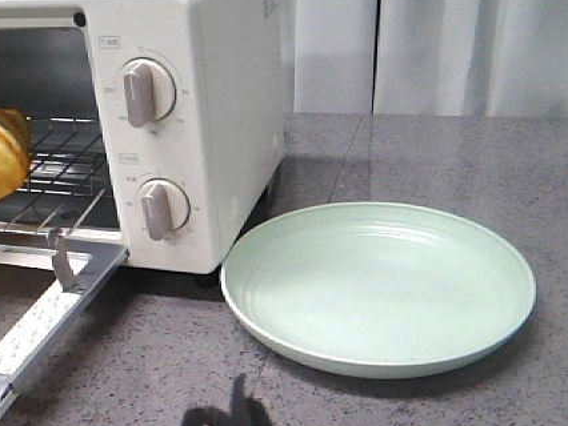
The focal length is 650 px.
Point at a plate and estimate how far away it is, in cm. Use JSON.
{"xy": [368, 290], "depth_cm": 45.1}
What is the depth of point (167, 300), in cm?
46.8
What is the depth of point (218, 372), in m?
0.40
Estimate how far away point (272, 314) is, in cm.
43.4
